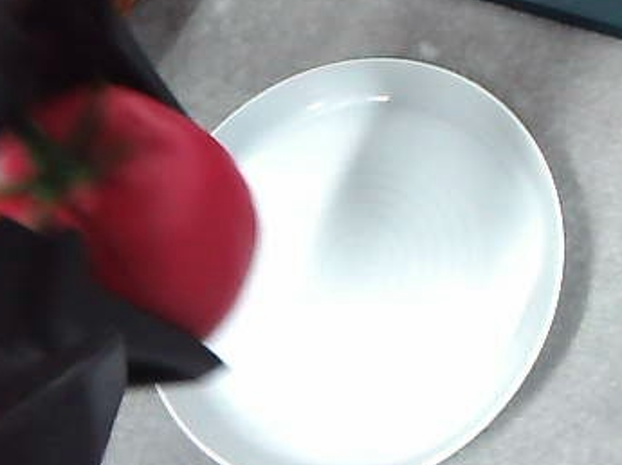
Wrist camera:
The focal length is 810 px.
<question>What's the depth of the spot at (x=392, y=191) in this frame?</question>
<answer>about 355 mm</answer>
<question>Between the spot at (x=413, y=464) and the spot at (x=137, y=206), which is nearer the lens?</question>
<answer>the spot at (x=137, y=206)</answer>
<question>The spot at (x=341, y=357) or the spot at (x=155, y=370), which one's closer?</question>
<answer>the spot at (x=155, y=370)</answer>
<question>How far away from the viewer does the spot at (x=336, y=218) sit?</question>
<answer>about 361 mm</answer>
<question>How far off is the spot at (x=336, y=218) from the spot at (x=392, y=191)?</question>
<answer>about 28 mm</answer>
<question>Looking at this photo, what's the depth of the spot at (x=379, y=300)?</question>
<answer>about 341 mm</answer>
